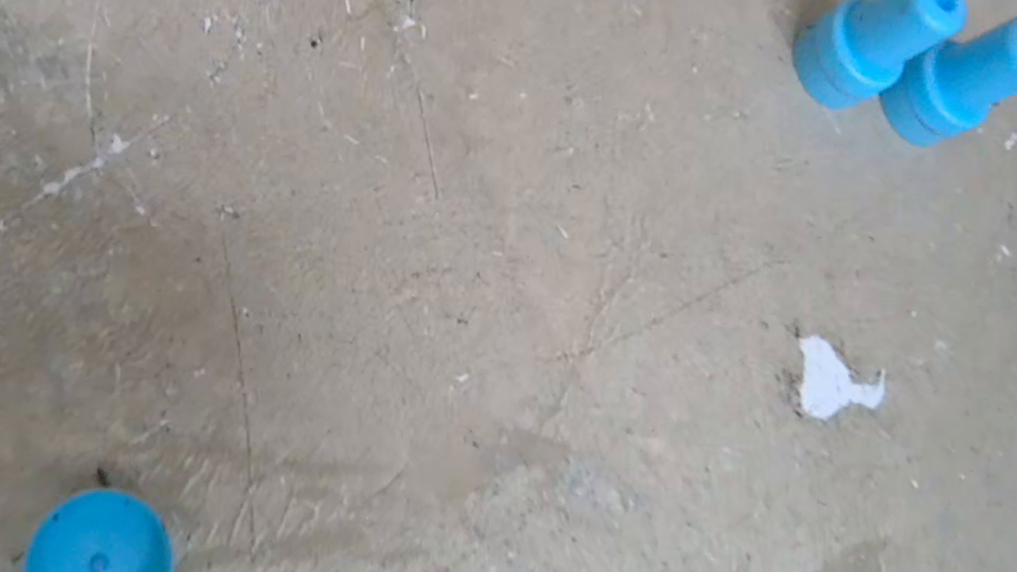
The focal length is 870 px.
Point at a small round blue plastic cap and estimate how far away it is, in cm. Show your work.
Pixel: (102, 551)
Endpoints: (25, 569), (173, 569)
Span in the image = 173 - 25 = 148 px
Actual span ~ 2.6 cm
Depth = focal length * actual span / span in the image = 870 * 2.6 / 148 = 15.3 cm
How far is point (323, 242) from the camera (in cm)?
19.4
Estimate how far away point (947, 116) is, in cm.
25.0
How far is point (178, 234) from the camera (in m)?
0.184
